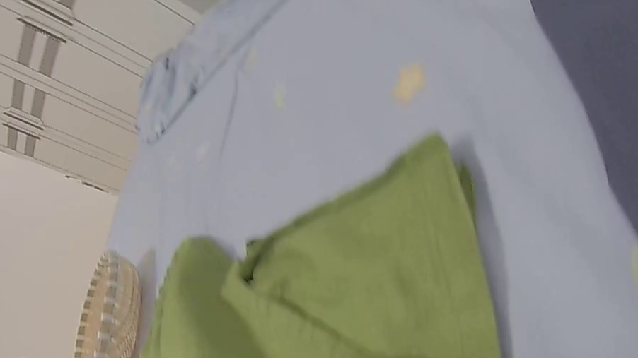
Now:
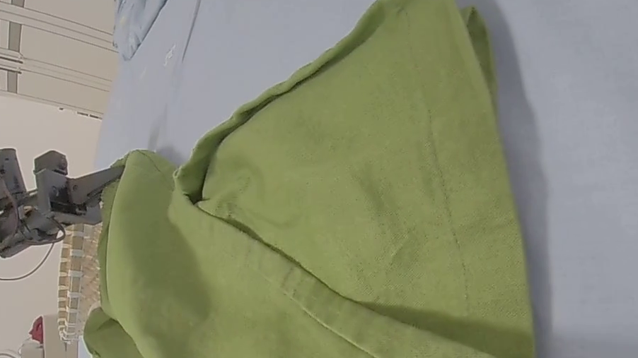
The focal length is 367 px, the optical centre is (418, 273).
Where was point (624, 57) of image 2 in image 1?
[553, 194]
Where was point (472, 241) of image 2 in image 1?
[463, 311]
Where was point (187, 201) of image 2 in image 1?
[242, 283]
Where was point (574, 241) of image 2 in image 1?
[525, 308]
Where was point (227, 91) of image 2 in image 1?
[269, 194]
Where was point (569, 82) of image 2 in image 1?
[520, 212]
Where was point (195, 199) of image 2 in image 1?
[249, 281]
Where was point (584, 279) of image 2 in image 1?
[531, 330]
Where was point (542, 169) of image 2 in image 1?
[505, 266]
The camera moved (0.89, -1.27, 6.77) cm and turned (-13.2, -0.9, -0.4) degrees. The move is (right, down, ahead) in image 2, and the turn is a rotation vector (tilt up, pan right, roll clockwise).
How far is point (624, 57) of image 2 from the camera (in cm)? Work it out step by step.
Same point in image 1: (553, 194)
Lens distortion: too large to triangulate
Depth ~ 8.9 cm
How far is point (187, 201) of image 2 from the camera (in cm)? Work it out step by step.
Same point in image 1: (242, 283)
Lens distortion: too large to triangulate
Depth ~ 21.5 cm
